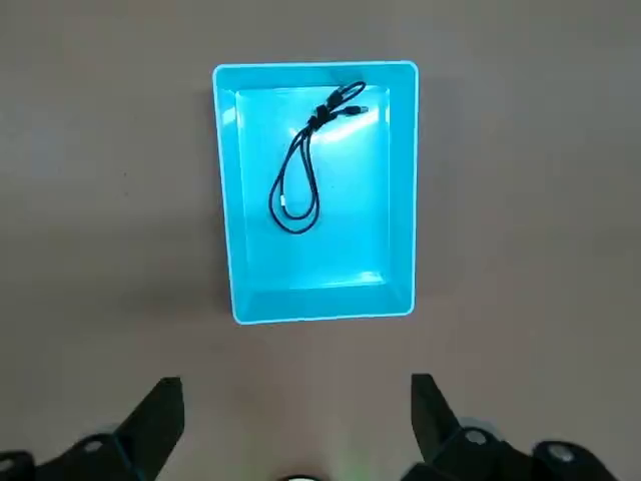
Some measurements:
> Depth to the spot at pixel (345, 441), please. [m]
0.670 m.
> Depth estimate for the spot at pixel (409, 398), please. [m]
0.660 m.
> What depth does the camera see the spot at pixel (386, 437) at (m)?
0.673 m.
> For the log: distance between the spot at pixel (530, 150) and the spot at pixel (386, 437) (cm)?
52.8 cm.
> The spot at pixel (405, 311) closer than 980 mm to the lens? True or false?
True.
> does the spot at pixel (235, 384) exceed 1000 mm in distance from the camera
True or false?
False.
